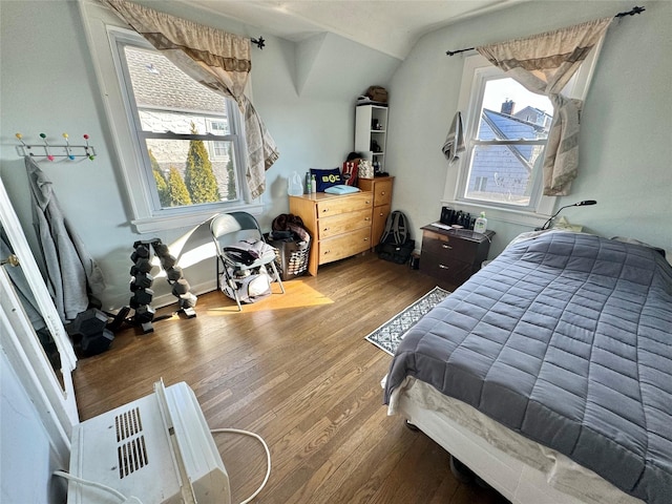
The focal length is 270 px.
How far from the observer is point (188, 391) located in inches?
41.7

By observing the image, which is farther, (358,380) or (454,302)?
(358,380)

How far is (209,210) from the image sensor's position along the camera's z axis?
2494 millimetres

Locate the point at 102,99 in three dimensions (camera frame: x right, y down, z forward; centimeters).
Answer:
(-157, -102, 182)

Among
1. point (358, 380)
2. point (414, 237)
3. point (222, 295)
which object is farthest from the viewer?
point (414, 237)

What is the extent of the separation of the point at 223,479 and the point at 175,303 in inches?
77.5

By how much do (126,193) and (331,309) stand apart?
72.6 inches

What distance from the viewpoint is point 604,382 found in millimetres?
951

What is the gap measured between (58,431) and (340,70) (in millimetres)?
3218

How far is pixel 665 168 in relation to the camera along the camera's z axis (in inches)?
75.0

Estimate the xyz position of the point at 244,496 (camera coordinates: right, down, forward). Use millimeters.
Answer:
(-380, 1009, 1123)

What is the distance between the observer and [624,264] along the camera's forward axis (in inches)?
67.4

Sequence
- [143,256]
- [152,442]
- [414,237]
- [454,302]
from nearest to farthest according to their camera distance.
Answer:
[152,442] < [454,302] < [143,256] < [414,237]

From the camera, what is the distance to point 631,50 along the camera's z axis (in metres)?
1.88

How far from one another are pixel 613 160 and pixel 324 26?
8.30 feet

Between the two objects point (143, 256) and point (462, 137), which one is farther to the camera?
point (462, 137)

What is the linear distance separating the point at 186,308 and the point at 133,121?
58.0 inches

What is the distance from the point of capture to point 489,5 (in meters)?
2.26

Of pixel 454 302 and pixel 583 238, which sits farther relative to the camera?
pixel 583 238

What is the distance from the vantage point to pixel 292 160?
9.67 feet

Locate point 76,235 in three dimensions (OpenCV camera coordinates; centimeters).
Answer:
(-175, -11, 183)

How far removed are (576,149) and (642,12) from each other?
0.86 meters

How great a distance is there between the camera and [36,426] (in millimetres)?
775
